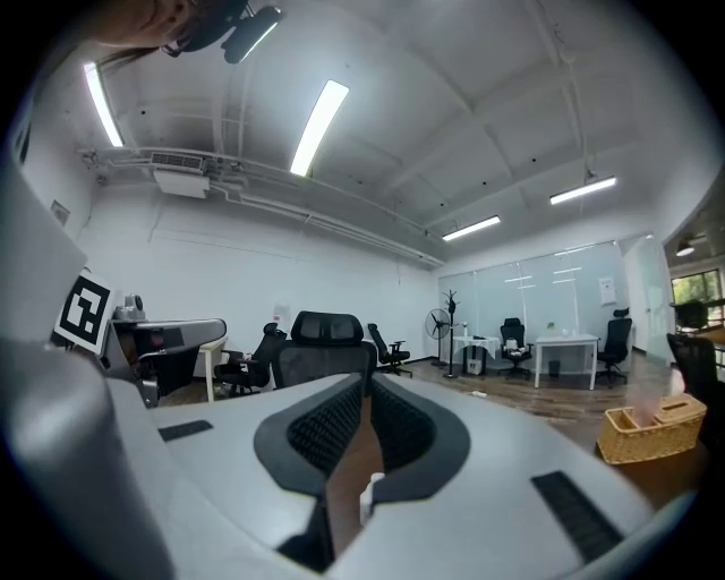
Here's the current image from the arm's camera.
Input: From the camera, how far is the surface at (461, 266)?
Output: 4.01m
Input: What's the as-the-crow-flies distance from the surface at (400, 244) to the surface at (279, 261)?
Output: 2.33m
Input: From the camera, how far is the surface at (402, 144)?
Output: 2.16m
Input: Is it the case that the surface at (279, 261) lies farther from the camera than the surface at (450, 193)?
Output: no
